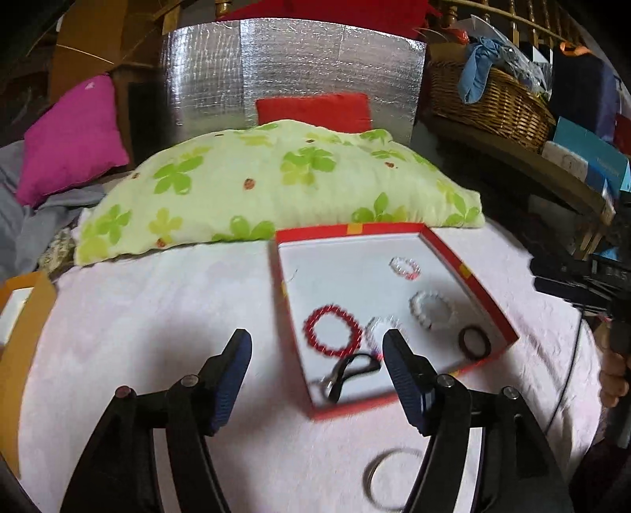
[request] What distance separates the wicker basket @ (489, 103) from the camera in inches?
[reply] 17.0 inches
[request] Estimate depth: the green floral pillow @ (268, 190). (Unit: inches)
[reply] 14.2 inches
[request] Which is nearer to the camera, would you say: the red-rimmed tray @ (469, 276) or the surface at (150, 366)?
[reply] the surface at (150, 366)
